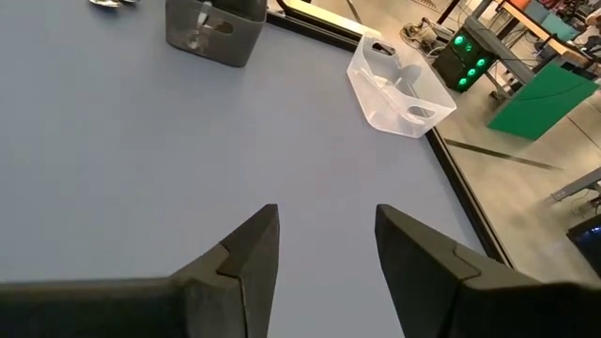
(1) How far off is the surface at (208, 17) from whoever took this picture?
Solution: 40.5 centimetres.
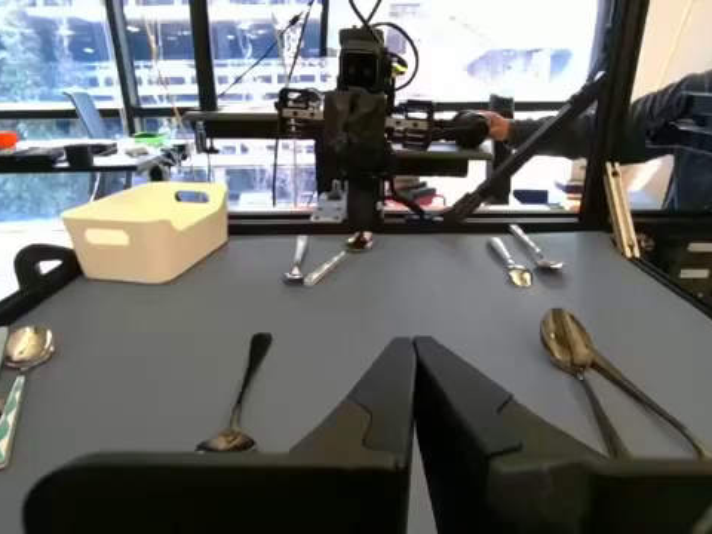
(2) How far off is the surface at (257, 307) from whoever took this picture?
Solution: 51.5 centimetres.
